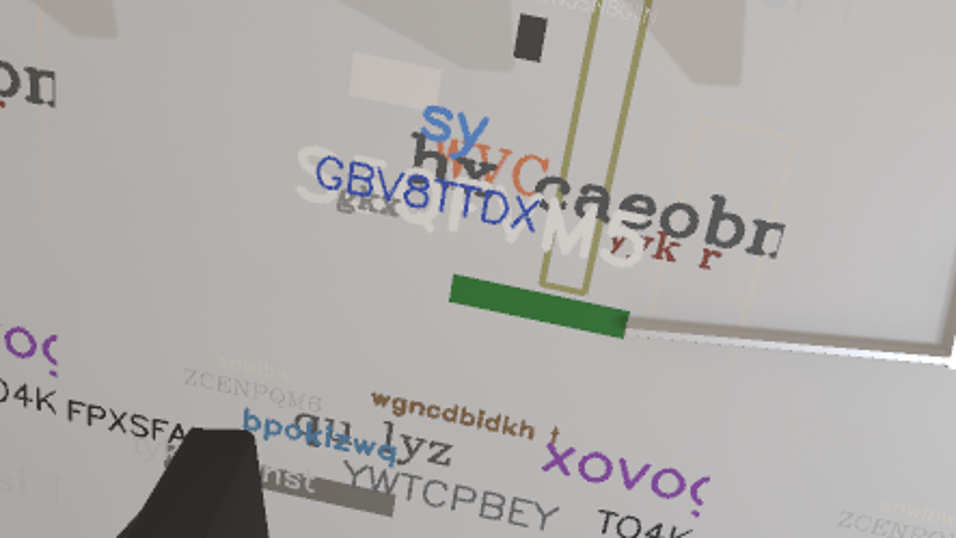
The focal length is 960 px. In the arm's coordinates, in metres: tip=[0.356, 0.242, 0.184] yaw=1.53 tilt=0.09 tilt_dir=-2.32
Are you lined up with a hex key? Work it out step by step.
Hex key: at (842, 348)
Spot straight below the gripper: (646, 250)
Gap right in the image ≈ 0.044 m
Gap up in the image ≈ -0.019 m
Image right, in the arm's axes = (cos(yaw), sin(yaw)) = (cos(1.53), sin(1.53)) = (0.041, 0.999)
Image up, in the arm's axes = (-sin(yaw), cos(yaw)) = (-0.999, 0.041)
Move = gap right * image right + gap up * image up = 0.044 * (0.041, 0.999) + (-0.019) * (-0.999, 0.041) = (0.021, 0.043) m
Target = tip + move = (0.356, 0.242) + (0.021, 0.043) = (0.377, 0.285) m
Length of the move = sqrt(0.021^2 + 0.043^2) = 0.048 m
Lined up (within 0.02 m)? 0.048 >= 0.02, so no
